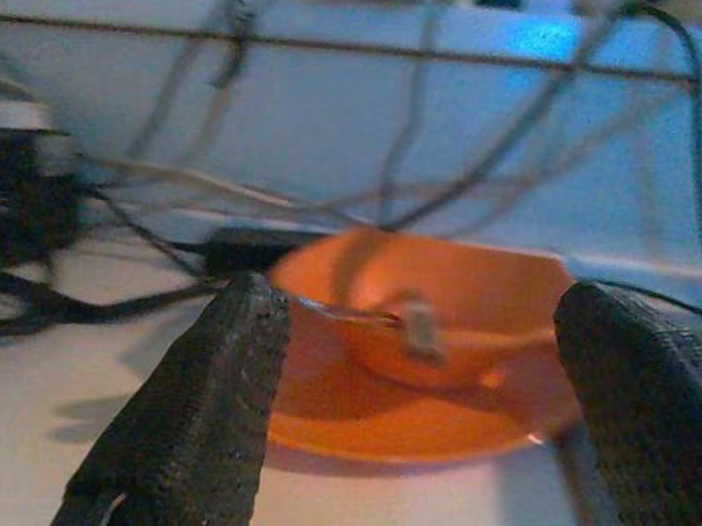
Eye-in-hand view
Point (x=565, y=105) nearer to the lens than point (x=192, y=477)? No.
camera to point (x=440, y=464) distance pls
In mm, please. 253 millimeters.
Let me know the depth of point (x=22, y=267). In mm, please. 442 millimeters.
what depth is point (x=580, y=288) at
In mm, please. 98 millimeters.
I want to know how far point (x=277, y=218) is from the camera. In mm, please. 510 millimeters.
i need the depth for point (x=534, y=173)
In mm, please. 468 millimeters.
